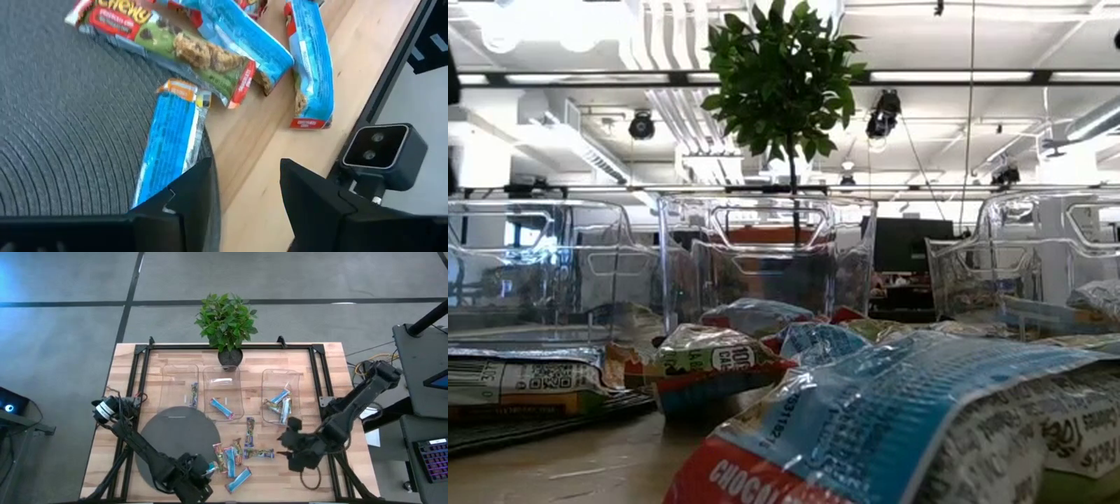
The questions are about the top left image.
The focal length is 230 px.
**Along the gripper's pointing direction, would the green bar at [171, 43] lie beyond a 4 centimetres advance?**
yes

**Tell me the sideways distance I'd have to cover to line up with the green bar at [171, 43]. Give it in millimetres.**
That's 45 millimetres left.

